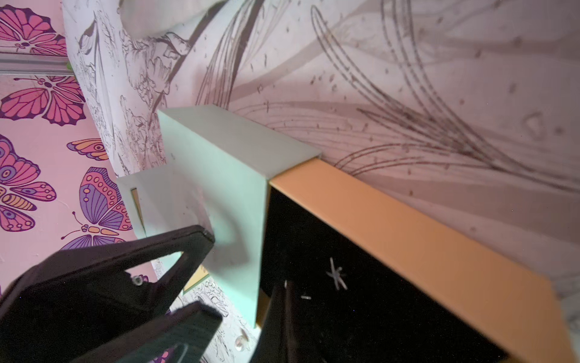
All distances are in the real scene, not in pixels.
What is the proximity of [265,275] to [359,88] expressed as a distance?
91mm

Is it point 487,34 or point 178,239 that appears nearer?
point 487,34

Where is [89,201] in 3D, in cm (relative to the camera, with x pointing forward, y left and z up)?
(54.3, 52.2, -6.1)

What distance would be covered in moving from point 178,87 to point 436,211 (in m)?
0.188

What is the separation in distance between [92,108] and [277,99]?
565mm

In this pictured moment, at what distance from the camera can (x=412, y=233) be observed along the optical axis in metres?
0.061

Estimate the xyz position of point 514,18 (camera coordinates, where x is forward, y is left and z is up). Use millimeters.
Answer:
(48, -54, 35)

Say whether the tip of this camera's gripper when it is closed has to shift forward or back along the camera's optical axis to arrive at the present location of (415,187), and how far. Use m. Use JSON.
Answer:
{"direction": "back", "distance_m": 0.023}

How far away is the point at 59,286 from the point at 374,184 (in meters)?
0.146

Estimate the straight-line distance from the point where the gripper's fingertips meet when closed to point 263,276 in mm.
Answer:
17

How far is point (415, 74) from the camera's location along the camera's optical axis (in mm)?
63

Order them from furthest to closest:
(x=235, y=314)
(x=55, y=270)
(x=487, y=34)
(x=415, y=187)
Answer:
(x=235, y=314)
(x=55, y=270)
(x=415, y=187)
(x=487, y=34)

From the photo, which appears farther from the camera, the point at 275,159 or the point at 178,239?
the point at 178,239

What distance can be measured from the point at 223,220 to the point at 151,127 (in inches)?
7.85

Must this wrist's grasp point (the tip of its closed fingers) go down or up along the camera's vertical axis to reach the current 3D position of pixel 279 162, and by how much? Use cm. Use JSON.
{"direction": "up", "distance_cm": 5.6}

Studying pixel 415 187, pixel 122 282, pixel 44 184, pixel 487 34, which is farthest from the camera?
pixel 44 184

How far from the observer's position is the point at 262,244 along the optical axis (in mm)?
83

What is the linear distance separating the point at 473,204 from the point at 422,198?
1.3cm

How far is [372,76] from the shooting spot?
2.79 inches

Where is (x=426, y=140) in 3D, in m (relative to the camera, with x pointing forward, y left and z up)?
(0.066, -0.046, 0.011)

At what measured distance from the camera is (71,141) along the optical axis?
536 mm

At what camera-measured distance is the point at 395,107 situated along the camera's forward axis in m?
0.069

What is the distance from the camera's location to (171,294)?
12.5 cm

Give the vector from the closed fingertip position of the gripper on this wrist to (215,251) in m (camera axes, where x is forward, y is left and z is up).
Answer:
(0.022, 0.041, 0.011)

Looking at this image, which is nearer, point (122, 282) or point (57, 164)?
point (122, 282)

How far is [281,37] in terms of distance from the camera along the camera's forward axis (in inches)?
3.56

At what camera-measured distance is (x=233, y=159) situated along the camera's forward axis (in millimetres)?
79
